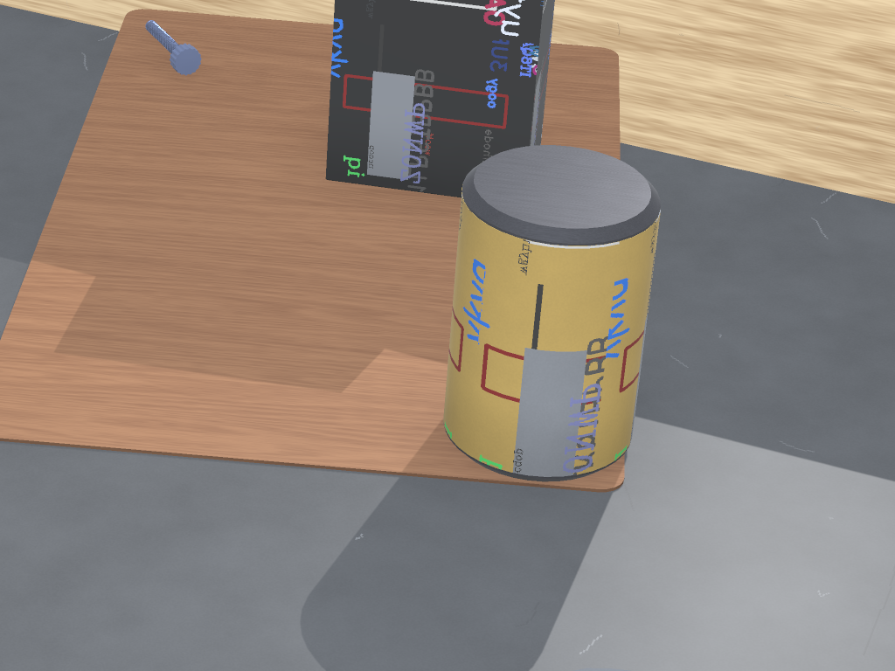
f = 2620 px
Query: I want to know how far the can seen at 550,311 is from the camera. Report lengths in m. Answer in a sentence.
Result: The depth is 0.953m.
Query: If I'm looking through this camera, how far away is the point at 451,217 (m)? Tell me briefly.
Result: Depth: 1.173m.
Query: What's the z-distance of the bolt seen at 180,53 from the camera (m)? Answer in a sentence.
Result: It's 1.272m away.
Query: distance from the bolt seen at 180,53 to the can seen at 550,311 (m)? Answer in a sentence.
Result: My estimate is 0.382m.
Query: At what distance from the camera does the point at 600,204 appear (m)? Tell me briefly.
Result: About 0.957m from the camera.
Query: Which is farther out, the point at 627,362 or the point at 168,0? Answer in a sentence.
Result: The point at 168,0 sits farther back.
